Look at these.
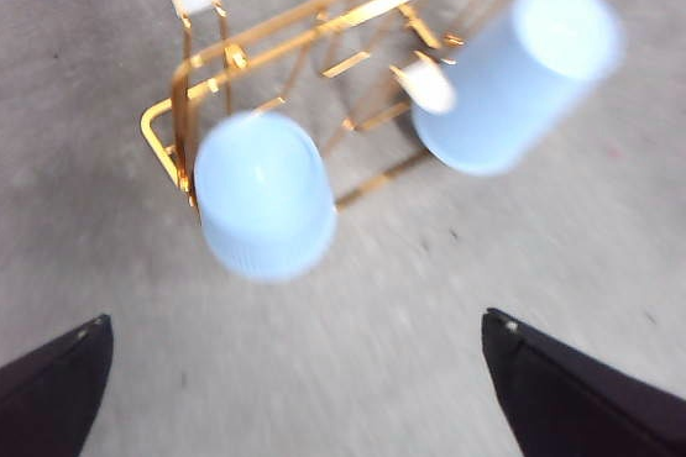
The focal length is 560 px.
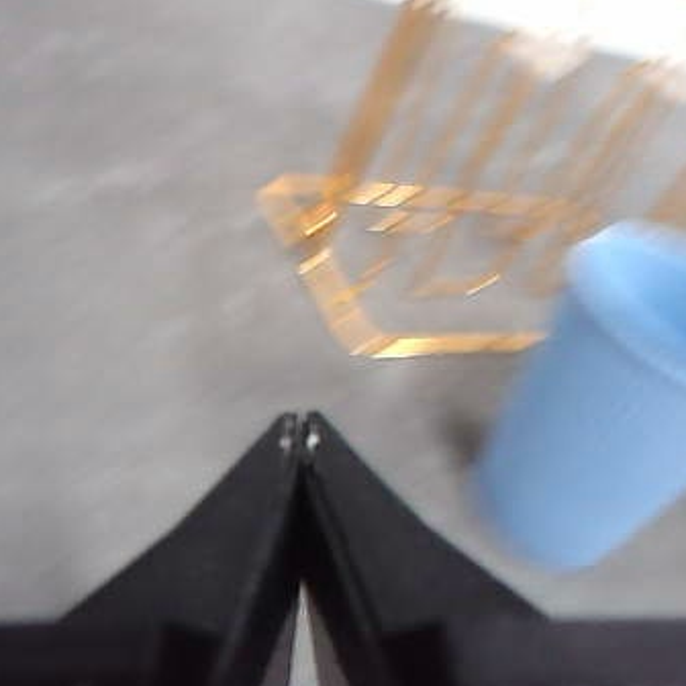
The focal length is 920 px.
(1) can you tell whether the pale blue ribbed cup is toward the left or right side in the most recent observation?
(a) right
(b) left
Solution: a
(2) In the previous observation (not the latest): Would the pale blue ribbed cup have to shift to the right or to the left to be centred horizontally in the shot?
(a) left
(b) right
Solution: a
